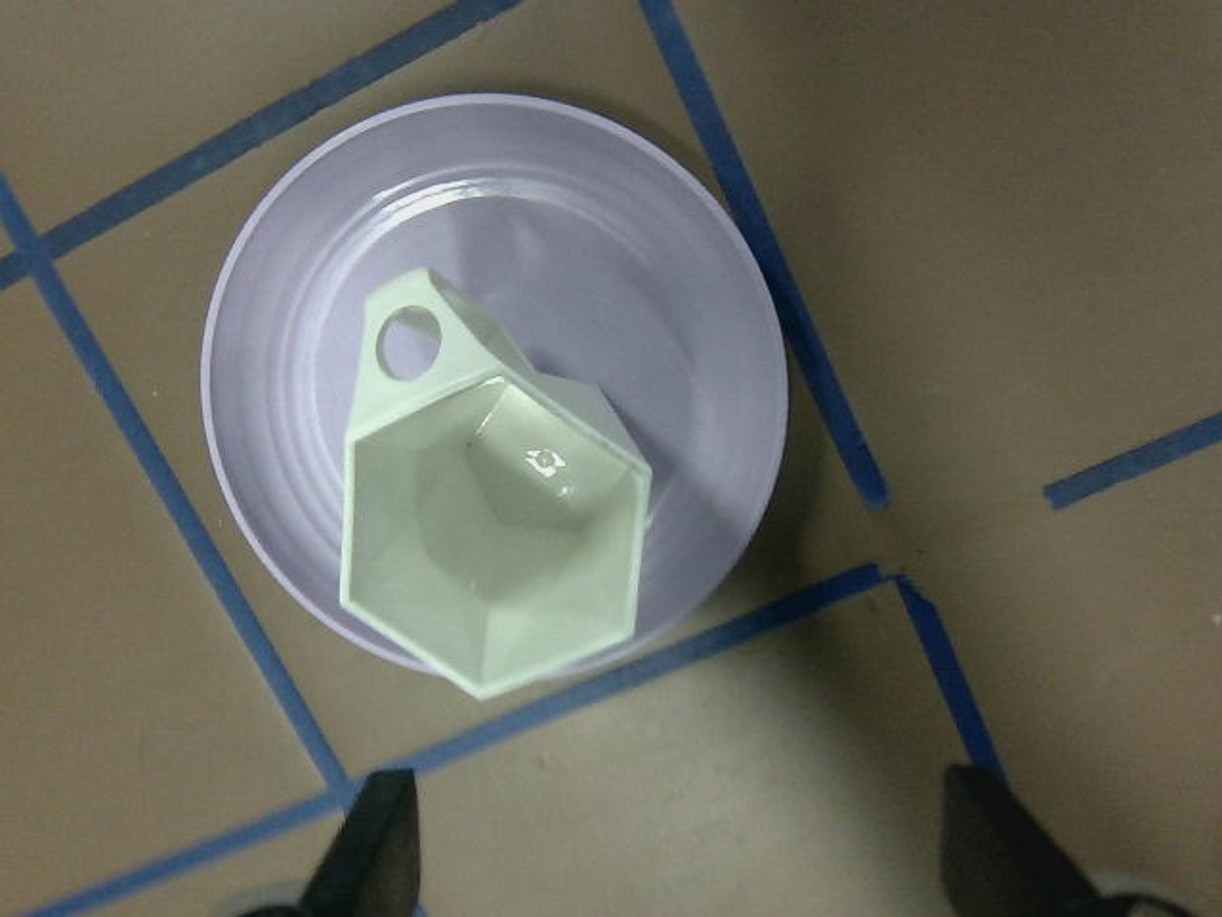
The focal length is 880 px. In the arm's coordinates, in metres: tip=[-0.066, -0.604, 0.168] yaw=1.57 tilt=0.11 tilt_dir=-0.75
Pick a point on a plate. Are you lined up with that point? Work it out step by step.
Plate: at (650, 249)
Spot straight below the gripper: (683, 542)
Gap right in the image ≈ -0.012 m
Gap up in the image ≈ 0.102 m
Image right, in the arm's axes = (cos(yaw), sin(yaw)) = (cos(1.57), sin(1.57)) = (0.001, 1.000)
Image up, in the arm's axes = (-sin(yaw), cos(yaw)) = (-1.000, 0.001)
Move = gap right × image right + gap up × image up = -0.012 × (0.001, 1.000) + 0.102 × (-1.000, 0.001) = (-0.102, -0.012) m
Target = tip + move = (-0.066, -0.604) + (-0.102, -0.012) = (-0.168, -0.616) m
Distance to move = √((-0.102)² + (-0.012)²) = 0.103 m
Lined up (within 0.02 m)? 0.103 ≥ 0.02, so no
